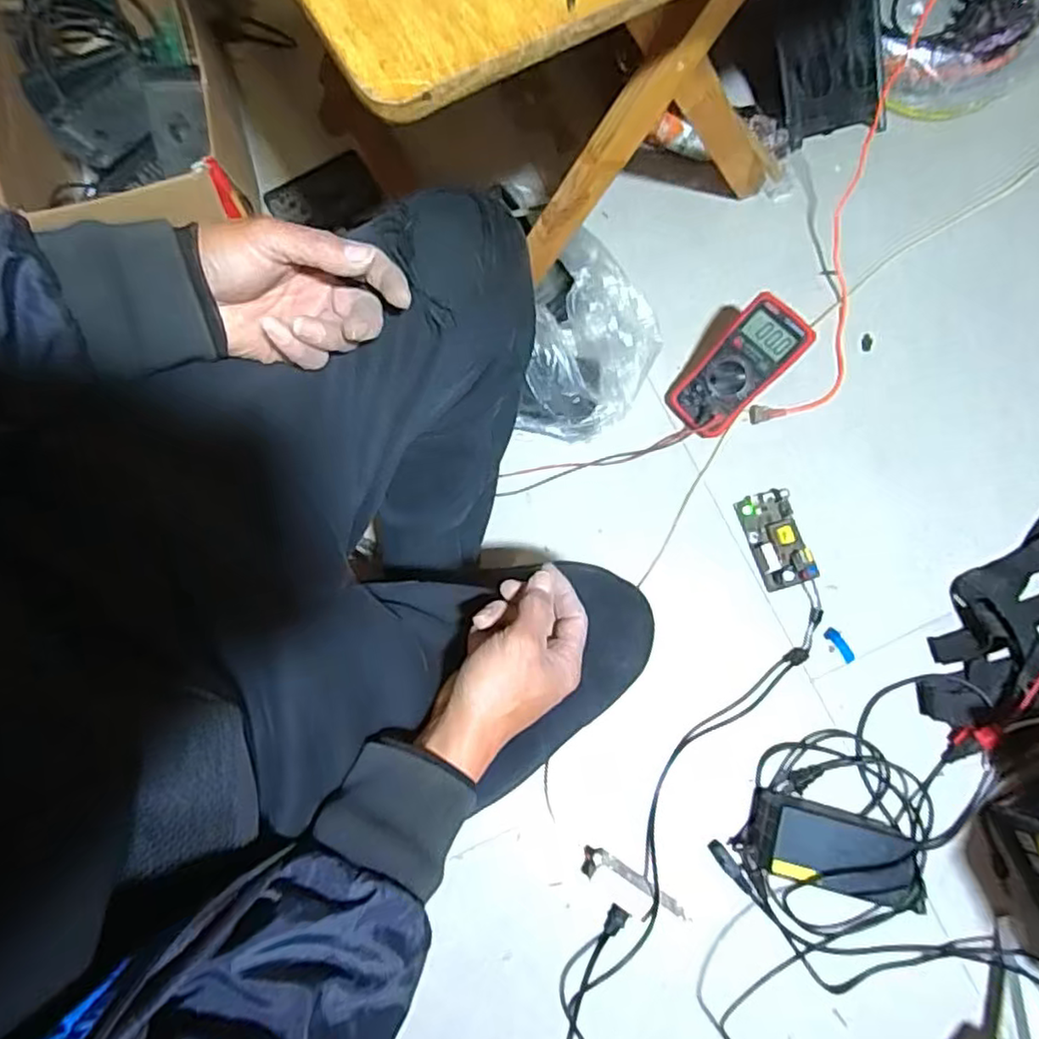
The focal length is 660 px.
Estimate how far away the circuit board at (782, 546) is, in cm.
87.7
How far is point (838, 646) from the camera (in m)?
0.860
